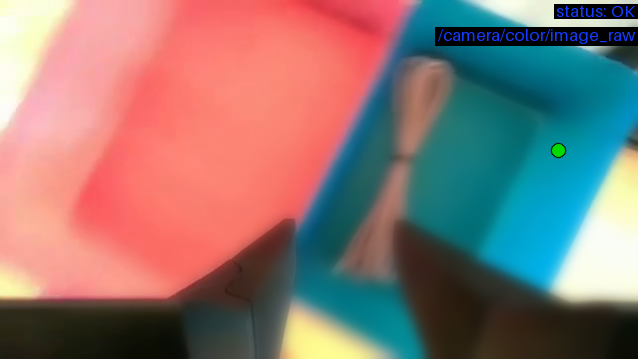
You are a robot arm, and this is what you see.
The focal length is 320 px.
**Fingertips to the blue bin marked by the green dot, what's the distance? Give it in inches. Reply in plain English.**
I estimate 7.4 inches.

